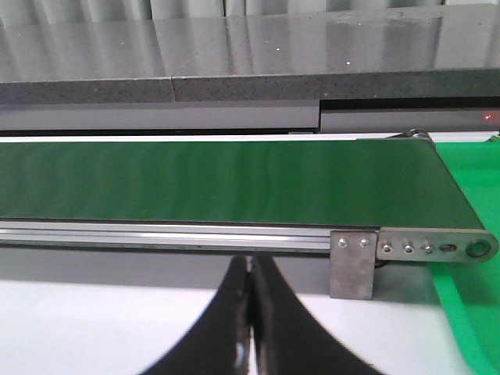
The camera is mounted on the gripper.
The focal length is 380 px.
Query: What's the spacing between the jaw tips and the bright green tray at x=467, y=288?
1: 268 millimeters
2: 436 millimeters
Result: 1
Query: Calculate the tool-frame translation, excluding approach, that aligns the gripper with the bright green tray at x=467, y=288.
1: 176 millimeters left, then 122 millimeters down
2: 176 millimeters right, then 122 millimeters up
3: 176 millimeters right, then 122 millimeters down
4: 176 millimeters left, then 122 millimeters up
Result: 3
